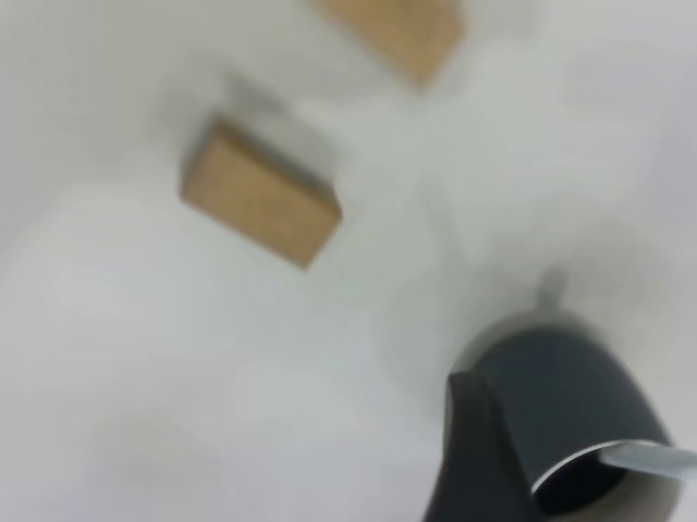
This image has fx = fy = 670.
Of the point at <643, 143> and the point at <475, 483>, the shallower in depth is the point at <475, 483>.
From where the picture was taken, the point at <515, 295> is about 33.7 centimetres away.
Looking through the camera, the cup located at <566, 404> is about 29.4 centimetres away.
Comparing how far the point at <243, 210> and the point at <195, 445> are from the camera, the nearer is the point at <243, 210>.
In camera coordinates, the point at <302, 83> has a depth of 26.7 centimetres.
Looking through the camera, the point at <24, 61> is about 24.8 centimetres away.
